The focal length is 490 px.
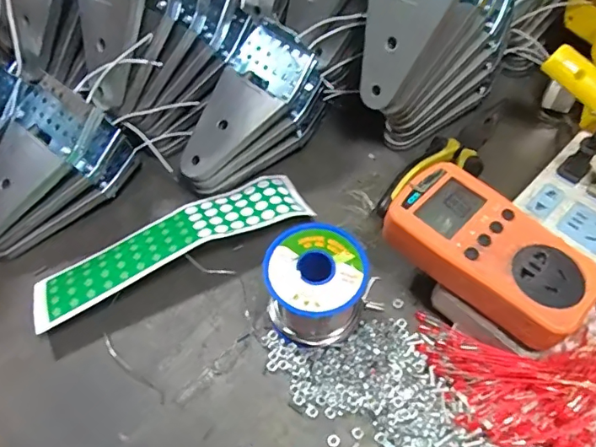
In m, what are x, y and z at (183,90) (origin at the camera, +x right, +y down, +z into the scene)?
(-0.099, -0.115, 0.423)

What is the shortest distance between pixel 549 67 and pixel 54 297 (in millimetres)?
427

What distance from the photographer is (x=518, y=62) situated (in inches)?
19.63

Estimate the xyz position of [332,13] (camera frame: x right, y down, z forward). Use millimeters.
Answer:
(28, -171, 400)

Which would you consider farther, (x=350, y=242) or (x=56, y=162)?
(x=56, y=162)

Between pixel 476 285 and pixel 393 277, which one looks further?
pixel 393 277

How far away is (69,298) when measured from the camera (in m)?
0.36

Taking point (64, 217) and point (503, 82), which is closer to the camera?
point (64, 217)

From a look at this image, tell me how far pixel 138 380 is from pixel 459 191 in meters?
0.26

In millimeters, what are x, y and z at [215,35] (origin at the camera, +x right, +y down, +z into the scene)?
(-68, -155, 401)

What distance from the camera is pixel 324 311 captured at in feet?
0.98

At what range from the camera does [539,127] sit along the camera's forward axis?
0.47 meters

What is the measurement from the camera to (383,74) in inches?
14.96

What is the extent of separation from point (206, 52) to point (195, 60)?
11 mm

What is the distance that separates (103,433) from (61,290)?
11.1 cm

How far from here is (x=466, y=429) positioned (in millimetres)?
305

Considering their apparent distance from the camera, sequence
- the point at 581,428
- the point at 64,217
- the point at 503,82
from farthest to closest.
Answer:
the point at 503,82
the point at 64,217
the point at 581,428

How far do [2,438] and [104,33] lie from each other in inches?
11.52

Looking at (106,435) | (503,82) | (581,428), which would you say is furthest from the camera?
(503,82)

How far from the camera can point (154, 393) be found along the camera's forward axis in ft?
1.10

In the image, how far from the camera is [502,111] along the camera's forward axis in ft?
1.57

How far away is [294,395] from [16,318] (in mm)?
217

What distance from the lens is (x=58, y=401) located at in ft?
1.10
